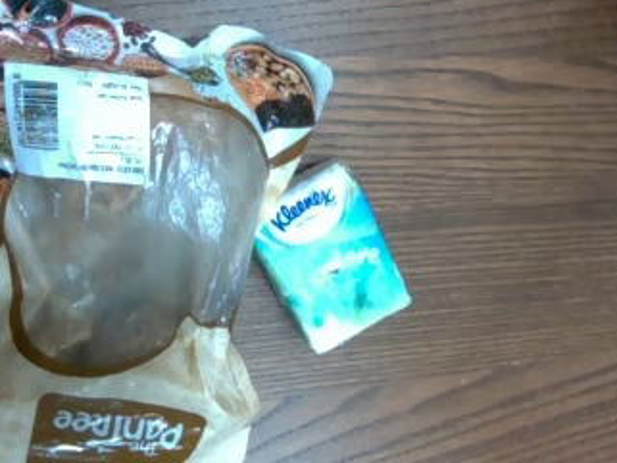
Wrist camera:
The bag @ (127, 135) would vanish from the frame earliest under a pan in which direction, left or right?
right
Which half of the photo would you search to find the part of the bag @ (127, 135), left or right?
left
